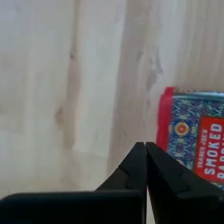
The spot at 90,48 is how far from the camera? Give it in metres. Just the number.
0.173
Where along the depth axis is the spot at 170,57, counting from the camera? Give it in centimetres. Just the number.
14.9
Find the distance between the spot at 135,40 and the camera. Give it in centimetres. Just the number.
15.8
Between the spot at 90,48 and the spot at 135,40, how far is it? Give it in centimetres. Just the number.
4.0
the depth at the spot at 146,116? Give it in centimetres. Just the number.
16.3
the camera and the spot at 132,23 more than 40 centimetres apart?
no
